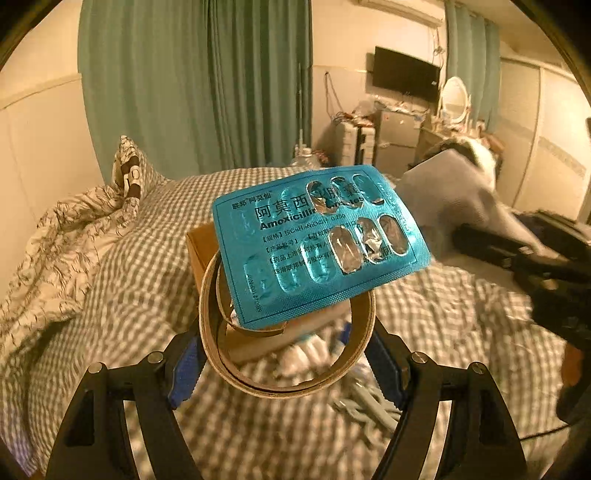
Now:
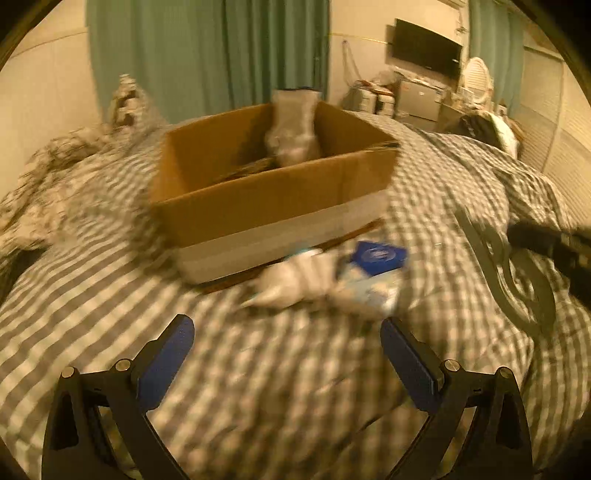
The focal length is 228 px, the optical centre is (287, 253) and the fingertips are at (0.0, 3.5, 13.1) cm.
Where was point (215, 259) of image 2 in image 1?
[246, 346]
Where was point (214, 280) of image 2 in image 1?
[246, 359]
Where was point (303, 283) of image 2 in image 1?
[309, 358]
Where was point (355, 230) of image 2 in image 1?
[344, 312]
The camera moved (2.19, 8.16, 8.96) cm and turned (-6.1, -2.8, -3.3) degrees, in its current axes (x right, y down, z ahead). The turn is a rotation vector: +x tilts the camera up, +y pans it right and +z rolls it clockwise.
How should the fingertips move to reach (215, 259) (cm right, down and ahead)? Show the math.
Same point in image 1: (246, 346)
Lens distortion: too large to triangulate
Depth ≈ 17.7 cm
Right of the camera ≈ -5.8 cm
Down from the camera ≈ 0.5 cm
From the fingertips = (right, down, depth) - fingertips = (-5.8, 0.5, 17.7) - (0.0, 3.5, 13.1) = (-5.8, -3.0, 4.6) cm
Between the fingers? no
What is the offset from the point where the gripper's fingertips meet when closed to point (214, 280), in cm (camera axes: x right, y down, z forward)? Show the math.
Same point in image 1: (246, 359)
Lens distortion: too large to triangulate
Depth ≈ 19.9 cm
Right of the camera ≈ -6.6 cm
Down from the camera ≈ 2.5 cm
From the fingertips = (right, down, depth) - fingertips = (-6.6, 2.5, 19.9) - (0.0, 3.5, 13.1) = (-6.6, -1.0, 6.8) cm
Between the fingers? no
